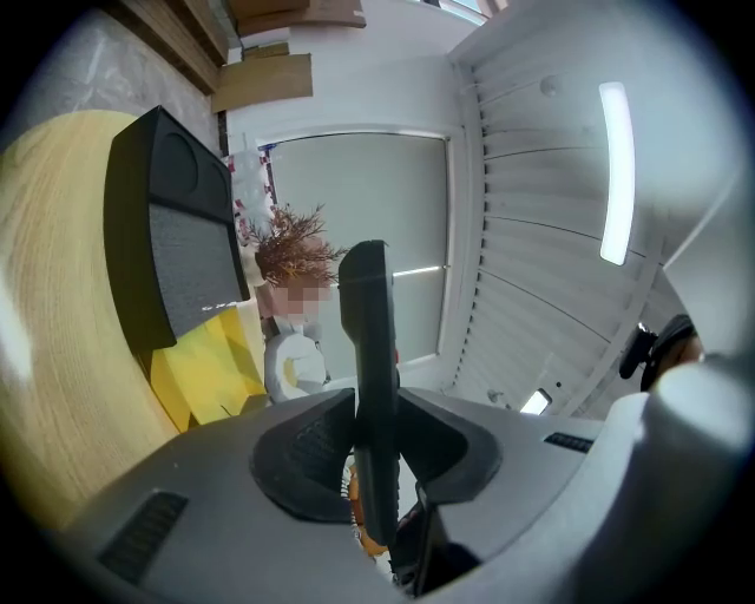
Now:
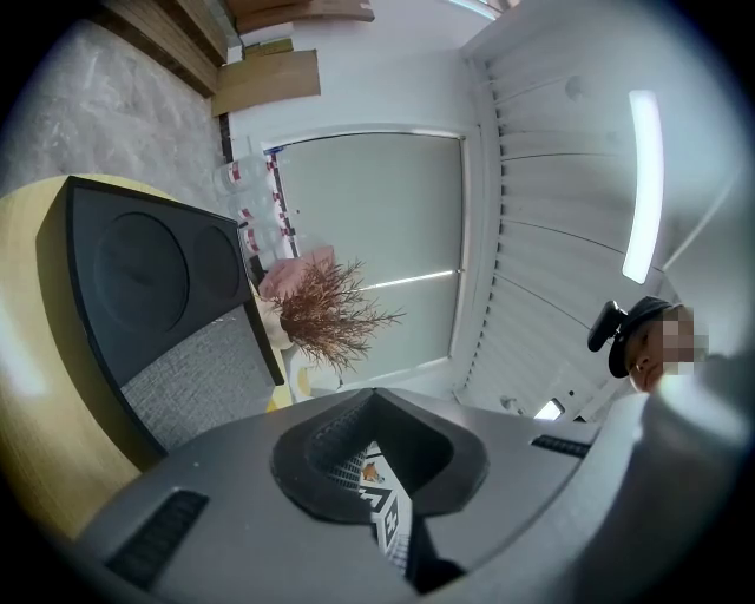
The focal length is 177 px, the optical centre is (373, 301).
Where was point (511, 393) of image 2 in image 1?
[498, 387]
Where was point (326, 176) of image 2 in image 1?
[316, 172]
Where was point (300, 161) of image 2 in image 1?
[292, 157]
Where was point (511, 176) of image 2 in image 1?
[494, 174]
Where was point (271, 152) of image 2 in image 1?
[265, 149]
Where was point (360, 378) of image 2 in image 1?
[347, 374]
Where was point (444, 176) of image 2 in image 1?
[429, 175]
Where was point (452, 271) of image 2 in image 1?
[438, 267]
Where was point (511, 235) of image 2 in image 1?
[495, 230]
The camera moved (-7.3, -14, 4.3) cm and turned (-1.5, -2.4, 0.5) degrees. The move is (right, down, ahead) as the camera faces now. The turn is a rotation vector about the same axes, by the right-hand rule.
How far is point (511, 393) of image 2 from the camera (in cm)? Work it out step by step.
Same point in image 1: (498, 387)
Lens distortion: too large to triangulate
Depth ≈ 202.1 cm
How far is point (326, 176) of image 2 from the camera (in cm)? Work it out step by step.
Same point in image 1: (316, 172)
Lens distortion: too large to triangulate
Depth ≈ 153.3 cm
